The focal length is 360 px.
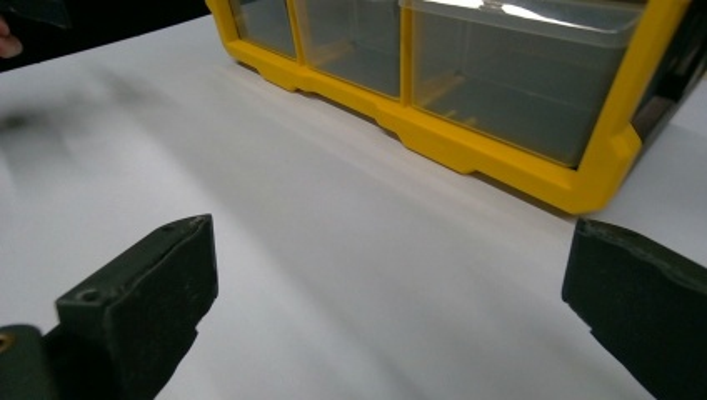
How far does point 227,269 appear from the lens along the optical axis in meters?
0.194

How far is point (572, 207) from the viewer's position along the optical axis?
185 mm

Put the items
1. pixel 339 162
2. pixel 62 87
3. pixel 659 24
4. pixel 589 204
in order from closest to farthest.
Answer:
pixel 659 24 → pixel 589 204 → pixel 339 162 → pixel 62 87

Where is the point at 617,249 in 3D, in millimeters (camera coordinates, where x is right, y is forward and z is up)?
(54, 73, -10)

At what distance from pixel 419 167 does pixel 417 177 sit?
0.41 inches

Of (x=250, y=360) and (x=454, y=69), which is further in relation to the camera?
(x=454, y=69)

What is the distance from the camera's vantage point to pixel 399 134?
0.256 meters

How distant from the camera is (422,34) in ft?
0.698

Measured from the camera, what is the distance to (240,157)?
27.1 centimetres

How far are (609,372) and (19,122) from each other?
0.497 m

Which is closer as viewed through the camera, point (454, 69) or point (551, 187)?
point (551, 187)

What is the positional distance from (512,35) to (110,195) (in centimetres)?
27.1

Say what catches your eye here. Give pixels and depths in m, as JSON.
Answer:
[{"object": "case", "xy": [501, 82], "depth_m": 0.194}]

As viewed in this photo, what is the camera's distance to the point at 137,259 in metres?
0.067

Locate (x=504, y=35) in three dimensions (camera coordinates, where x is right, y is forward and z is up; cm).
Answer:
(7.5, 17.9, 8.2)

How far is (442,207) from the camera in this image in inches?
8.33

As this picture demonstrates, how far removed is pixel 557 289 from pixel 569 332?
0.021 m

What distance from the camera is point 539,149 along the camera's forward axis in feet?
0.652
